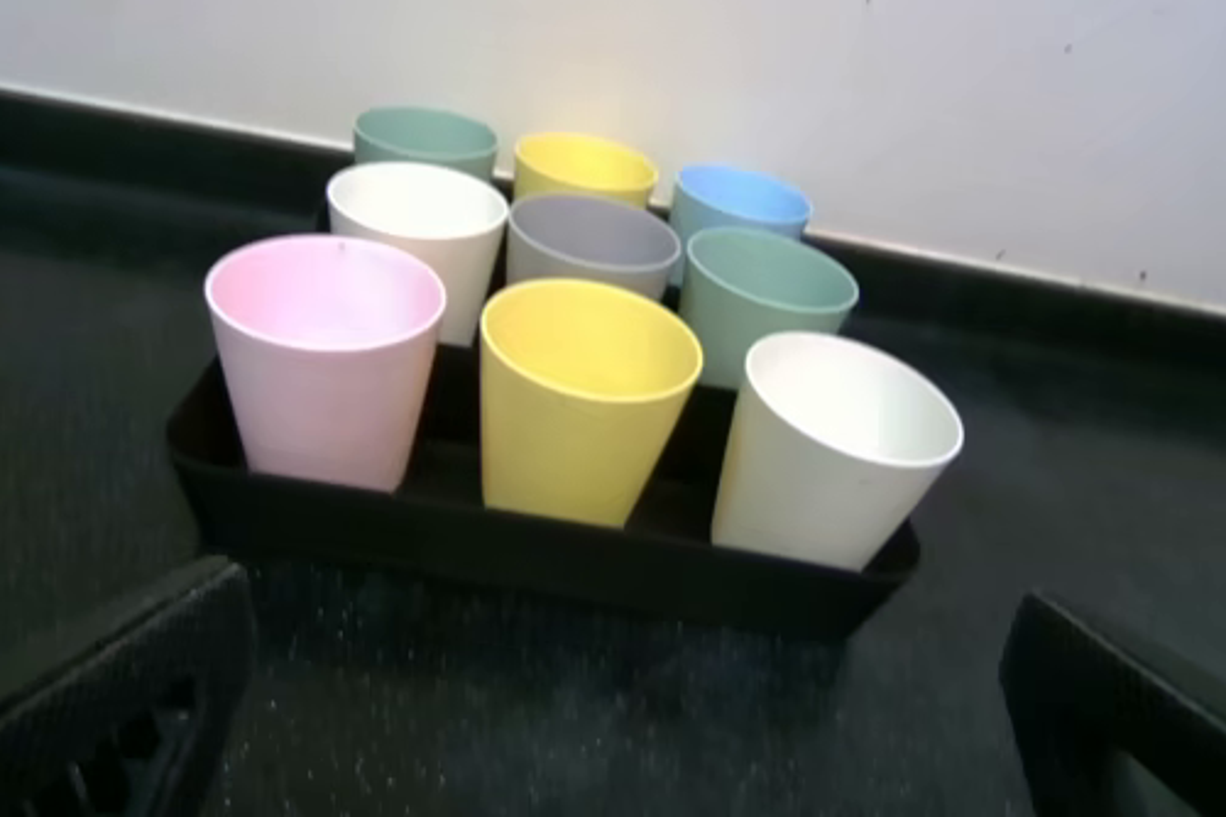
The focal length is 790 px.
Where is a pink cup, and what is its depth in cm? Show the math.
Pixel: (324, 302)
Opposite edges: (297, 475), (334, 236)
Size in pixels = √((334 - 297)² + (475 - 236)²) = 242 px
Physical size ≈ 8.9 cm
Distance from the camera = focal length × physical size / size in pixels = 790 × 8.9 / 242 = 29.1 cm
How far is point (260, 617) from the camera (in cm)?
25.7
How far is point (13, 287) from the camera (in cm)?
37.9
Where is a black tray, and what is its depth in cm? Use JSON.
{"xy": [649, 568], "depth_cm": 27.8}
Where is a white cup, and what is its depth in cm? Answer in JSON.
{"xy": [791, 483], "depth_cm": 25.5}
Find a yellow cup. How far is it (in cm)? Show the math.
Pixel: (590, 353)
Opposite edges: (563, 516), (600, 284)
Size in pixels = √((600 - 563)² + (516 - 284)²) = 235 px
Physical size ≈ 9.0 cm
Distance from the camera = focal length × physical size / size in pixels = 790 × 9.0 / 235 = 30.3 cm
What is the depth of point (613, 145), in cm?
46.1
